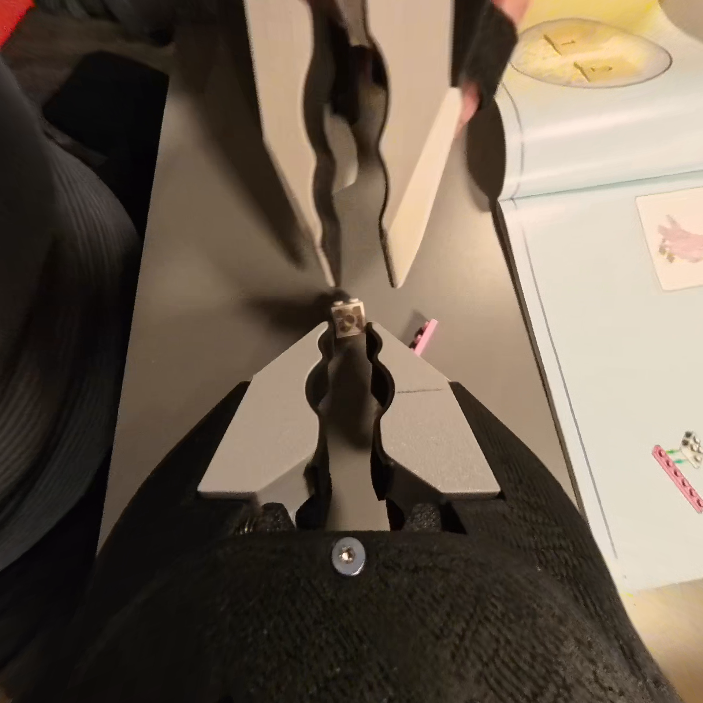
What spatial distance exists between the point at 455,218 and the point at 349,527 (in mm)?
171

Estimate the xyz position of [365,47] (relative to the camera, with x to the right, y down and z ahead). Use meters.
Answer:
(0.006, -0.140, 0.136)

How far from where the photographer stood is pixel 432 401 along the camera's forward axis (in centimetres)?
8.8

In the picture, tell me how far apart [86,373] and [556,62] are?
339mm

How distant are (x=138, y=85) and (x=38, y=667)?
45.4cm

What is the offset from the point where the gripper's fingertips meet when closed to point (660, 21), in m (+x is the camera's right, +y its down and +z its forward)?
(0.197, -0.196, 0.034)

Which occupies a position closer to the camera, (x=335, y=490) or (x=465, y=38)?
(x=465, y=38)

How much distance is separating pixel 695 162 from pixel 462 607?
9.74 inches

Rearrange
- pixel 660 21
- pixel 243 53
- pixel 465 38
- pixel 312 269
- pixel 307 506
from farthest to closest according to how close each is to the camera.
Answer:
pixel 660 21, pixel 312 269, pixel 307 506, pixel 243 53, pixel 465 38

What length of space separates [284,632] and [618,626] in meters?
0.051

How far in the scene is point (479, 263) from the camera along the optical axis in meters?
0.161

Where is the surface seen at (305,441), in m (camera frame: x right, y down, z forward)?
(-0.012, 0.023, 0.076)

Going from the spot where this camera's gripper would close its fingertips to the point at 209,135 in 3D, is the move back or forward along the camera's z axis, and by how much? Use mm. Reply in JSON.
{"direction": "forward", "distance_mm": 25}

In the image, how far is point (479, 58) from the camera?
0.299 ft

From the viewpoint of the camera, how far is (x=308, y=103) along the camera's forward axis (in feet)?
0.353

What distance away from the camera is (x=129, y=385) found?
0.152 metres

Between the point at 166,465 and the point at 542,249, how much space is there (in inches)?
7.53

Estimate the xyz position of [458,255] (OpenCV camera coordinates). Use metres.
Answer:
(0.059, -0.053, 0.162)

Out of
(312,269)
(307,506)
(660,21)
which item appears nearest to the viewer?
(307,506)

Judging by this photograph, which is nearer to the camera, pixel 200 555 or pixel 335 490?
pixel 200 555

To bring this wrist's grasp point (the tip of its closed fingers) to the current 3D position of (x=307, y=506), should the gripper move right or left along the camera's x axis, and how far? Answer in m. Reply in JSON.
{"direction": "left", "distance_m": 0.020}

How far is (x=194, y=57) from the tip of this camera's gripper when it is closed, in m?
0.205

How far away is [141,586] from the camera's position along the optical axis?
5.0 centimetres

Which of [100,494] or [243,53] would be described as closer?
[243,53]

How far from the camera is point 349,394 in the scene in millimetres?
150

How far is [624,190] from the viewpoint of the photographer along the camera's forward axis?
0.166 meters

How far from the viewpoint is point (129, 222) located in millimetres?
225
